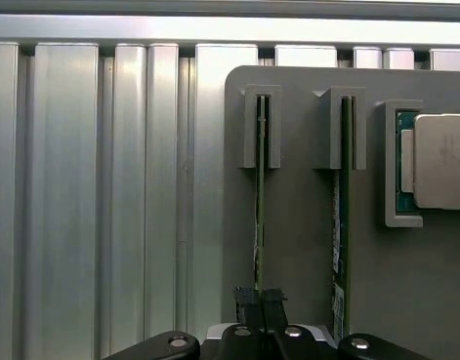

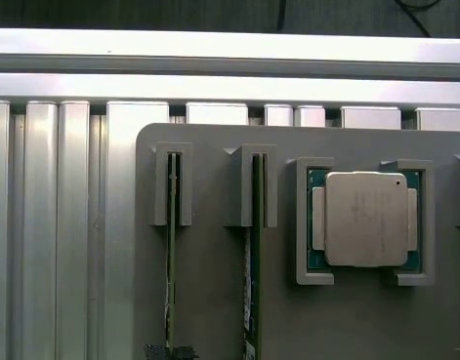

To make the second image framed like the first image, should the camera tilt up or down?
down
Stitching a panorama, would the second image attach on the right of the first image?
yes
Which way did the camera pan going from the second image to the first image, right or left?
left
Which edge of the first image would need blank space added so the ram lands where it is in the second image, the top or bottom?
top
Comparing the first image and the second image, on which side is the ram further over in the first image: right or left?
right
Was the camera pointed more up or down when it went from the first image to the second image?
up
